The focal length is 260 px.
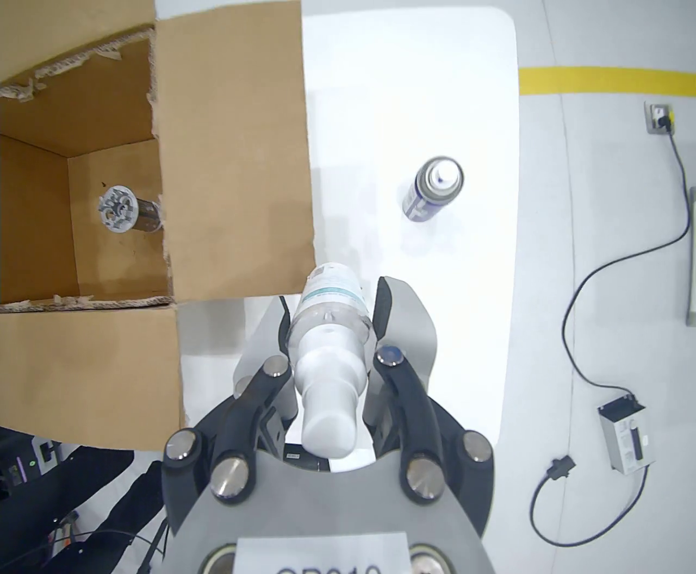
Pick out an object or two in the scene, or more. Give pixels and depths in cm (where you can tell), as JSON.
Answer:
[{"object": "blue spray can", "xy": [434, 187], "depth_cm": 24.4}, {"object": "white cap", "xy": [331, 349], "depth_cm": 8.3}, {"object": "black cable", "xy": [563, 329]}]

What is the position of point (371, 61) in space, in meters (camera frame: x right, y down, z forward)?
(0.047, -0.295, 0.333)

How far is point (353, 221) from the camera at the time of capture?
0.352m

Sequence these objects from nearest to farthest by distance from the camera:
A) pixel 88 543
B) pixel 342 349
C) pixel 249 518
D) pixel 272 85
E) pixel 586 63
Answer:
1. pixel 249 518
2. pixel 342 349
3. pixel 272 85
4. pixel 88 543
5. pixel 586 63

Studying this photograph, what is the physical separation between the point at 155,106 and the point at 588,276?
1170mm

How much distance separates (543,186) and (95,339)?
1.147 metres

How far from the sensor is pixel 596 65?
0.800 meters

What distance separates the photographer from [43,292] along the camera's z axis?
14.01 inches

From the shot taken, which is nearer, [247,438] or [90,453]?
[247,438]

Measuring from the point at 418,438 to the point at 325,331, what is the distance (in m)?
0.041

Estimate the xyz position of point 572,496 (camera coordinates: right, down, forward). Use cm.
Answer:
(84.0, 74.9, 84.4)

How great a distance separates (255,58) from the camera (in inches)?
7.89

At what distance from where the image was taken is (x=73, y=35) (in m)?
0.205

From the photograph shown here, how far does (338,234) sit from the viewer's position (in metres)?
0.355

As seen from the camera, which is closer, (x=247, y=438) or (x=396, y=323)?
(x=247, y=438)

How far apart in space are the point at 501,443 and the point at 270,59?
1158 mm

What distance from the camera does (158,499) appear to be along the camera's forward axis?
913 mm

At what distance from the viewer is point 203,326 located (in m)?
0.384
